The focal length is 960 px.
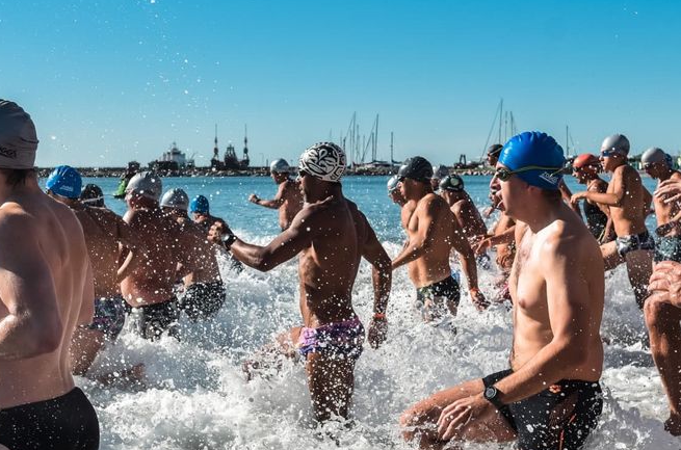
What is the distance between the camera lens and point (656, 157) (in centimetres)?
1199

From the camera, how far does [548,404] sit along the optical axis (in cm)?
410

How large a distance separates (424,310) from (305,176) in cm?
413

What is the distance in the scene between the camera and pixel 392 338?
9907 mm

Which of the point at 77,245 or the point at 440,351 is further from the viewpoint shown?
the point at 440,351

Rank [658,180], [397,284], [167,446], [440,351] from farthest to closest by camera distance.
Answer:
1. [397,284]
2. [658,180]
3. [440,351]
4. [167,446]

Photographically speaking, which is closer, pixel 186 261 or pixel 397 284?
pixel 186 261

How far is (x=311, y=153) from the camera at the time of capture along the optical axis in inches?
247

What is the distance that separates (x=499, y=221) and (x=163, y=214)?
18.0 ft

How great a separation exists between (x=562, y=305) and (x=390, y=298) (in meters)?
9.37

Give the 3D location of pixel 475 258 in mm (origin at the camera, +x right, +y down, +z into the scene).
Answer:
(1730, 432, 12253)

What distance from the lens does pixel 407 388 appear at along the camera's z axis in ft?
26.2

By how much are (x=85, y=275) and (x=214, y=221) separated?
337cm

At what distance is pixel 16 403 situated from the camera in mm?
3411

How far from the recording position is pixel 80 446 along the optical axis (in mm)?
3534

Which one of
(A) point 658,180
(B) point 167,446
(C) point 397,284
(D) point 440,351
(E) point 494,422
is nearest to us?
(E) point 494,422

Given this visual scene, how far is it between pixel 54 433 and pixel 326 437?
3322 mm

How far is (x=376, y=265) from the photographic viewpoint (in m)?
8.03

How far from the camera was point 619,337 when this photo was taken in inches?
428

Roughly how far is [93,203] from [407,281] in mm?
8450

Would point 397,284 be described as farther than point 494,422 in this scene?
Yes

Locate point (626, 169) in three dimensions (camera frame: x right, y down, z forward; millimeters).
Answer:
(3269, -623, 10957)

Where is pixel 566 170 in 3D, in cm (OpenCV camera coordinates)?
(116, -28, 495)
